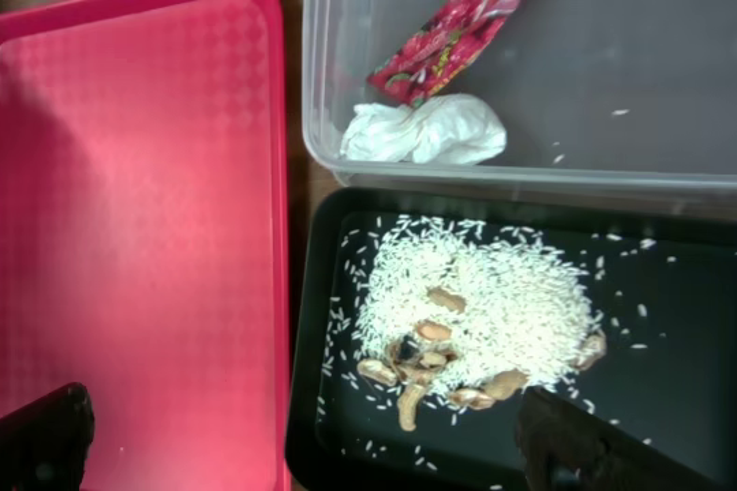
[request] With respect to the gripper, is the red snack wrapper located on the left or on the right? Use a full sentence.
[reply] Aligning the TCP with the red snack wrapper requires a shift to the right.
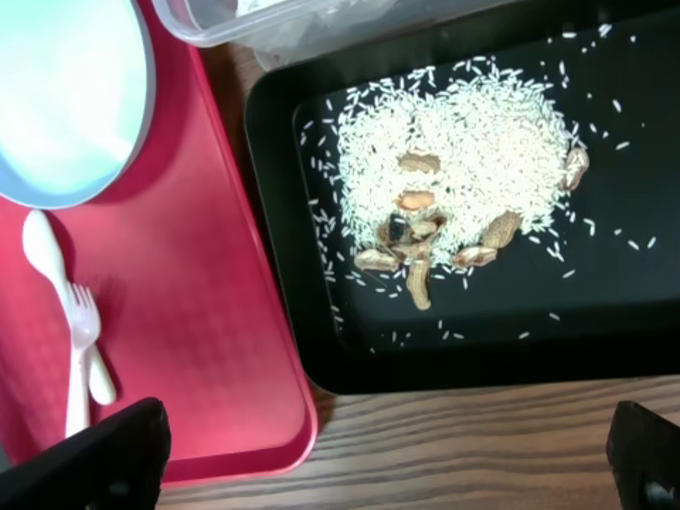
[request] With respect to the gripper, is the white fork located on the left or on the right? Use a full sentence.
[reply] Aligning the TCP with the white fork requires a shift to the left.
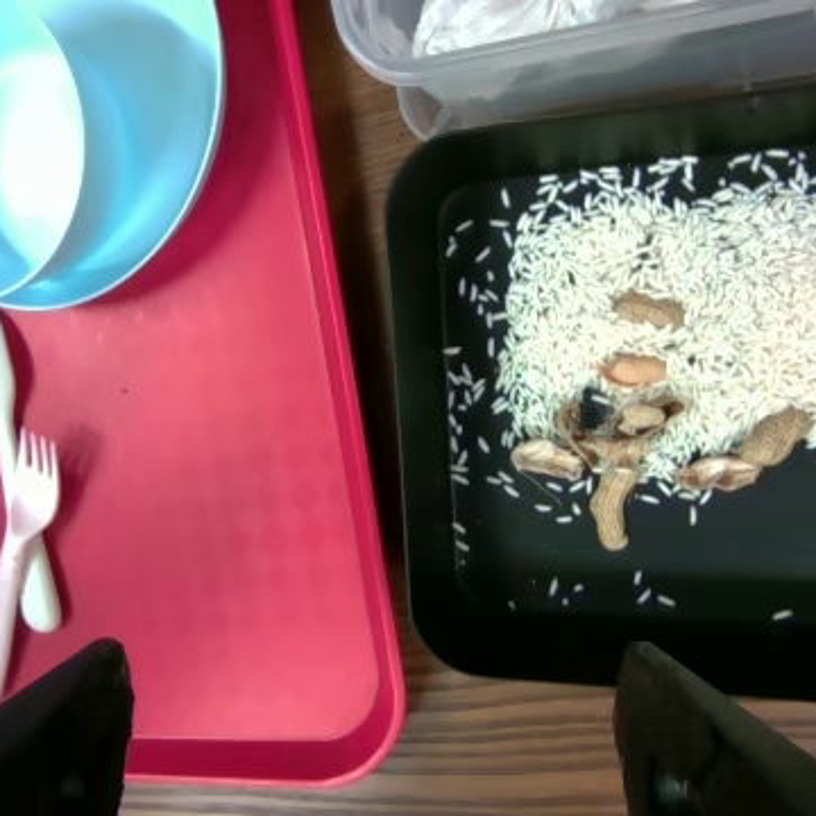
[request] With respect to the gripper, is the white fork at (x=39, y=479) located on the left or on the right? Use a full sentence.
[reply] Aligning the TCP with the white fork requires a shift to the left.
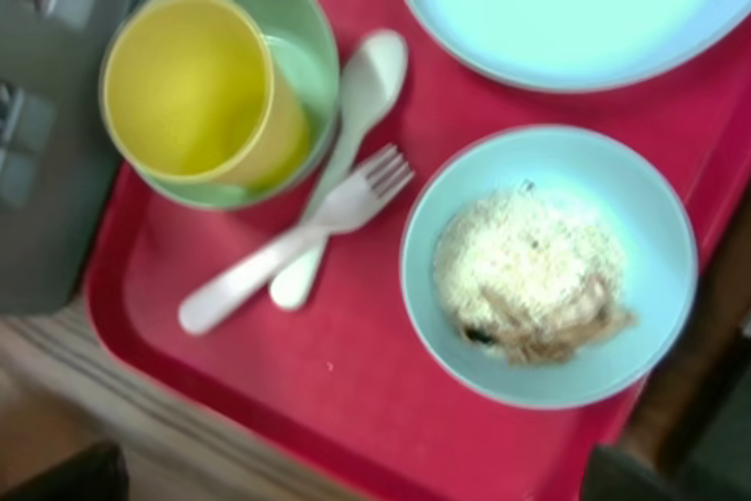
[request] With respect to the gripper, is the yellow cup located on the left or on the right? Use a full sentence.
[reply] Aligning the TCP with the yellow cup requires a shift to the left.
